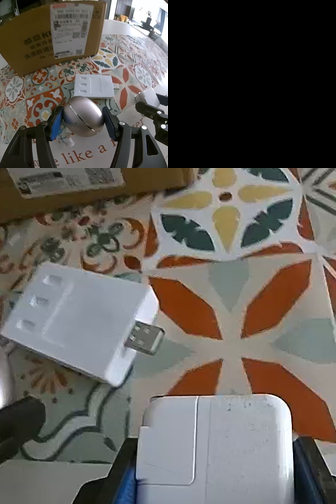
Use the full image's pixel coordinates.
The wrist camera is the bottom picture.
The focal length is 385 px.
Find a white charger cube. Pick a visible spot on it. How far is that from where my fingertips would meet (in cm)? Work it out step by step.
Where the fingertips would meet: pixel (220, 454), depth: about 12.9 cm
White charger cube: pixel (215, 468), depth: about 10.1 cm
Ahead = object depth - fingertip depth = 10.1 - 12.9 = -2.8 cm
Right of the fingertips: about -0.2 cm
Down from the fingertips: about -0.4 cm
Distance = sqrt(ahead^2 + right^2 + down^2) = sqrt((-2.8)^2 + (-0.2)^2 + (-0.4)^2) = 2.8 cm
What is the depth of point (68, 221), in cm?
23.3
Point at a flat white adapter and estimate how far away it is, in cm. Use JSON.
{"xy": [82, 318], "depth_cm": 17.3}
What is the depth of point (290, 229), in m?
0.197
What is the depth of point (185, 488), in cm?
9.9
